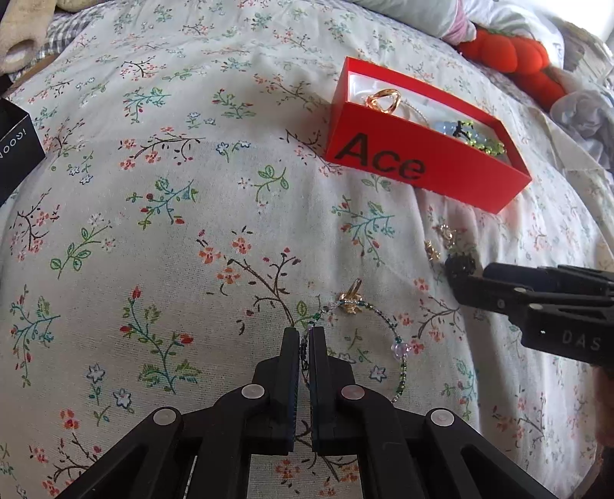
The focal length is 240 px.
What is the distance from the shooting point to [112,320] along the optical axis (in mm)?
112

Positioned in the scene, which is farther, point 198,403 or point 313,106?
point 313,106

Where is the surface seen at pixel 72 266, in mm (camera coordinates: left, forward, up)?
(131, 117, -5)

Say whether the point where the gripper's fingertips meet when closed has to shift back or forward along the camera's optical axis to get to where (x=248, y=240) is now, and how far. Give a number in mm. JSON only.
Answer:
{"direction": "forward", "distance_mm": 28}

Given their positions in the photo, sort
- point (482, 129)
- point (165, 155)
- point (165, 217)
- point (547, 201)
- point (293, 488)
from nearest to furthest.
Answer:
point (293, 488), point (165, 217), point (165, 155), point (482, 129), point (547, 201)

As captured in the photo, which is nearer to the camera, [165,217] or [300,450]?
[300,450]

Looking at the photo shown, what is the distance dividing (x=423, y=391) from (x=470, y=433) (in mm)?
86

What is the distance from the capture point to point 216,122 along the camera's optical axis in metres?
0.196

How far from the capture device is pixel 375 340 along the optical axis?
5.84 inches

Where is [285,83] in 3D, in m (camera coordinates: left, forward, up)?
(0.022, 0.249, 0.177)

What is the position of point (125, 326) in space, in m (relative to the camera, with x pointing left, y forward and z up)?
(0.088, 0.113, -0.033)

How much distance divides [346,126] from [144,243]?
0.152 m

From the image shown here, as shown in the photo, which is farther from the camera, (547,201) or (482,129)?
(547,201)

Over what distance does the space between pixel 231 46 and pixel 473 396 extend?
1.446 feet

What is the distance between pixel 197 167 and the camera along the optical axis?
17.0cm

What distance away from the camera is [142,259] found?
132mm

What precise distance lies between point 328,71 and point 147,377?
1.137ft

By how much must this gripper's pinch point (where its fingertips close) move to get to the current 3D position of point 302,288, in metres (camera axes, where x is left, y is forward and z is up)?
(0.002, 0.024, 0.018)

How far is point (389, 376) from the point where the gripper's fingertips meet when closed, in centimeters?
5.2

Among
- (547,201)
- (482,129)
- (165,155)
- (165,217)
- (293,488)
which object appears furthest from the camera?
(547,201)

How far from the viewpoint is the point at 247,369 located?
123 millimetres

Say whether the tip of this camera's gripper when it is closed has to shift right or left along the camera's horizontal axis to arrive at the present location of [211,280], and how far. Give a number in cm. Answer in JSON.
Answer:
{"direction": "left", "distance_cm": 4.9}

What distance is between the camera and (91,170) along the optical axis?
14.7cm

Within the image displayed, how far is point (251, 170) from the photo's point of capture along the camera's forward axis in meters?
0.182

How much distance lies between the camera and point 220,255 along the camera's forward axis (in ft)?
0.486

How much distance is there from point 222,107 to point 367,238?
16.1 cm

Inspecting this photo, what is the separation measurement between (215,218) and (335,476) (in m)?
0.152
